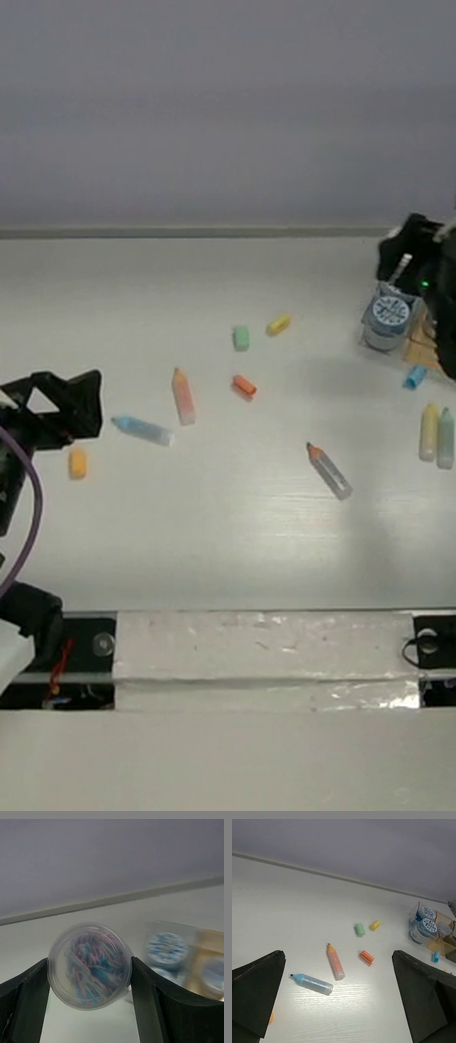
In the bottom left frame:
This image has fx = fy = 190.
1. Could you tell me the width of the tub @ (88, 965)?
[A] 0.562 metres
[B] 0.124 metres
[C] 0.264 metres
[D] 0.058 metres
[D] 0.058 metres
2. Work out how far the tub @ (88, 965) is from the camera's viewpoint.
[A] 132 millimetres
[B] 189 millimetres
[A] 132 millimetres
